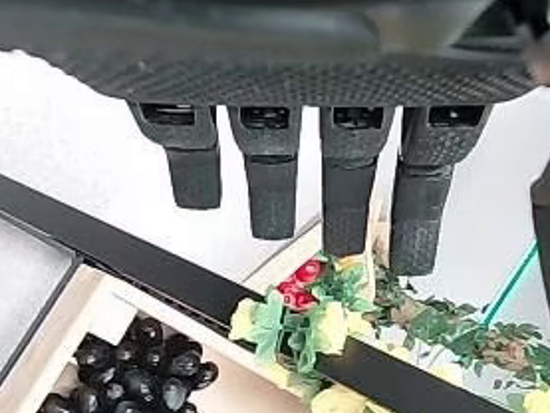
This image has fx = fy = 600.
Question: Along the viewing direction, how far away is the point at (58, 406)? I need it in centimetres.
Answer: The depth is 39.2 centimetres.

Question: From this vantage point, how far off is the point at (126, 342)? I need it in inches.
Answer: 16.5 inches, roughly.

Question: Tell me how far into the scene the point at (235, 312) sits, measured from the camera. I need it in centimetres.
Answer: About 37.0 centimetres.

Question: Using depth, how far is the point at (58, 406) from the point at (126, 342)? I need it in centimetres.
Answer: About 6.0 centimetres apart.

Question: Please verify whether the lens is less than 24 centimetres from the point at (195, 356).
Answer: no

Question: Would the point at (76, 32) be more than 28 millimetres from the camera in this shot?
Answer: yes

